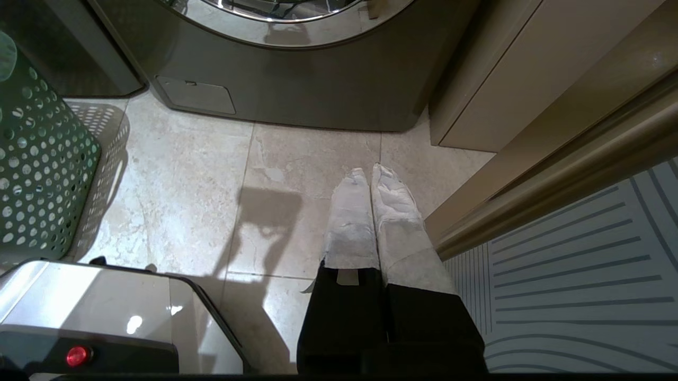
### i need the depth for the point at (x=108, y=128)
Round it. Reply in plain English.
From the look of it, the point at (x=108, y=128) is 33 in from the camera.

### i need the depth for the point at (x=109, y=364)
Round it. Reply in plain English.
From the look of it, the point at (x=109, y=364) is 18 in from the camera.

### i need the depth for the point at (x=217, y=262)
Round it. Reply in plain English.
From the look of it, the point at (x=217, y=262) is 30 in from the camera.

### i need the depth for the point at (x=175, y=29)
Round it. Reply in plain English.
From the look of it, the point at (x=175, y=29) is 24 in from the camera.

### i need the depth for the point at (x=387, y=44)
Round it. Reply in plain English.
From the look of it, the point at (x=387, y=44) is 24 in from the camera.

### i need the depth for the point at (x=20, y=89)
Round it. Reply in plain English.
From the look of it, the point at (x=20, y=89) is 22 in from the camera.

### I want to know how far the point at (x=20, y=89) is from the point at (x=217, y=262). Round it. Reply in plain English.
In the real scene, the point at (x=20, y=89) and the point at (x=217, y=262) are separated by 18 in, point to point.

